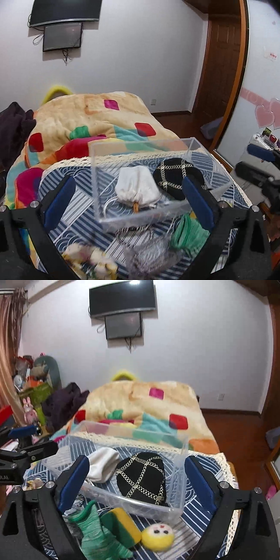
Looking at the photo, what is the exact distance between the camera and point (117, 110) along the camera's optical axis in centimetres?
68.1

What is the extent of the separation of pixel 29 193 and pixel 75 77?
4.090 ft

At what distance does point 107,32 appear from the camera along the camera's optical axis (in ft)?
3.33

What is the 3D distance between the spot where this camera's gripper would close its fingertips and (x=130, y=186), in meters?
0.10

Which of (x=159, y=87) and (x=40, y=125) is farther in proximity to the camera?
(x=159, y=87)

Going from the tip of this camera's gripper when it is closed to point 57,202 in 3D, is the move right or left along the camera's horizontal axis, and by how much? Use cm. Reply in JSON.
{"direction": "left", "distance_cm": 4.2}

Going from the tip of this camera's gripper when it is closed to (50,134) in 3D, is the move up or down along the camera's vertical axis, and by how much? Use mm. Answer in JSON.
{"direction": "up", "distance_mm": 58}

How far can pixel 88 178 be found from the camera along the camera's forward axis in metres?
0.26

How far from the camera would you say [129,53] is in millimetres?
1285

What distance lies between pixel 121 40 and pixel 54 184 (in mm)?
1504

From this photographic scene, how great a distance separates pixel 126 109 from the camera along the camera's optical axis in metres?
0.74

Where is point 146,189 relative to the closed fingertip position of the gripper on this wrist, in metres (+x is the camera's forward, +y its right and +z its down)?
(0.085, 0.023, 0.051)

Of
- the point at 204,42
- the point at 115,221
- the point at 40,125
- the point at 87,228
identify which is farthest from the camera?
the point at 204,42

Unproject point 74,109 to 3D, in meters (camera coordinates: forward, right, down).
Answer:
(0.605, -0.333, -0.158)

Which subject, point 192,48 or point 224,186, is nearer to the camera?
point 224,186

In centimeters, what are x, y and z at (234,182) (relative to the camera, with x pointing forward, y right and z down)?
(30.0, 27.9, 12.4)

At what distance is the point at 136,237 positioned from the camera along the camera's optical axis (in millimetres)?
172

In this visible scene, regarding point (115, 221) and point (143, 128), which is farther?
point (143, 128)

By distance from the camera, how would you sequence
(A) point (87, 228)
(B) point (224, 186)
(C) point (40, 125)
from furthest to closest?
1. (C) point (40, 125)
2. (B) point (224, 186)
3. (A) point (87, 228)

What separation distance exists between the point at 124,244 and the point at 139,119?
0.59 m

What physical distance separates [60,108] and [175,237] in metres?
0.71

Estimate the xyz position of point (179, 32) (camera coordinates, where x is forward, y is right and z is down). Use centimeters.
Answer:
(134.8, 60.0, -150.6)

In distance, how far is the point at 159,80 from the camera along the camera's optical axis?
1.69m

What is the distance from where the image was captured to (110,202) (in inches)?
8.59

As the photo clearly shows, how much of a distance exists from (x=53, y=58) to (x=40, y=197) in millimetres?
1338

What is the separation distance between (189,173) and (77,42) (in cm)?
136.6

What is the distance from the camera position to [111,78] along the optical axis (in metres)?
1.37
